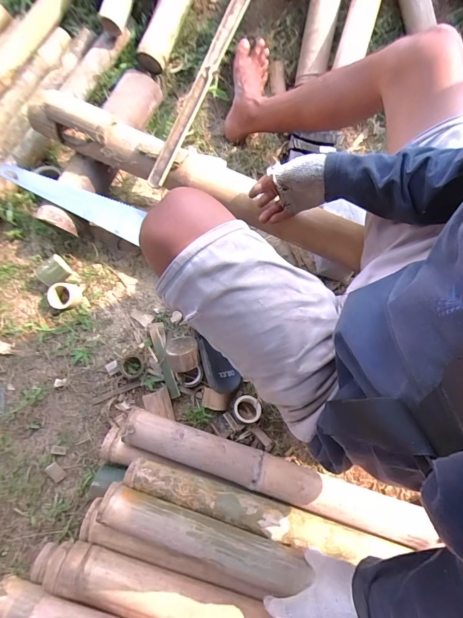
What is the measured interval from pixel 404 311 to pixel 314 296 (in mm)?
218

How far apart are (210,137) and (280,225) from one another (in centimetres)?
42.8

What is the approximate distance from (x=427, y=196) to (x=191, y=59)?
30.64 inches

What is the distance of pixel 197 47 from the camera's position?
89.9 centimetres

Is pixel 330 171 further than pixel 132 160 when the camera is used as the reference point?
No

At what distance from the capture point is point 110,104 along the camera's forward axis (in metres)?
0.80

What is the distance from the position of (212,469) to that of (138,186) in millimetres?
696

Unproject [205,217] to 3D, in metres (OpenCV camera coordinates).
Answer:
(-0.028, -0.100, 0.356)

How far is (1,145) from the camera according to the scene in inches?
33.15

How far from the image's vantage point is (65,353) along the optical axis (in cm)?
77.9

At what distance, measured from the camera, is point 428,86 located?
0.49m

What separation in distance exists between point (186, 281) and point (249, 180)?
0.40 meters

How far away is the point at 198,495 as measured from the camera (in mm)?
610

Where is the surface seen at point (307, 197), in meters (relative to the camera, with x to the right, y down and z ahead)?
(0.129, -0.190, 0.556)

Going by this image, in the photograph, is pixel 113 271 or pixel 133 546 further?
pixel 113 271

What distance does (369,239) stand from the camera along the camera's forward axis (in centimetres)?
57.0

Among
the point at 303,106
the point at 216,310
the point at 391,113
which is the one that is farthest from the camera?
the point at 303,106

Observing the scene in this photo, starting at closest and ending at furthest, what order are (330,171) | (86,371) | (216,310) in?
(216,310) → (330,171) → (86,371)

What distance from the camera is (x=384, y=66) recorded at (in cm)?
55.1

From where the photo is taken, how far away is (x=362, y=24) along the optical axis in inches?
30.30

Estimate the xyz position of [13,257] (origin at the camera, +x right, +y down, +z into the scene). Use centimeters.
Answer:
(-56.9, -13.3, 84.6)

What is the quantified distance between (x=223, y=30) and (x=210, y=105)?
0.17 m

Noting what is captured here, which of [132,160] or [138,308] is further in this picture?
[138,308]
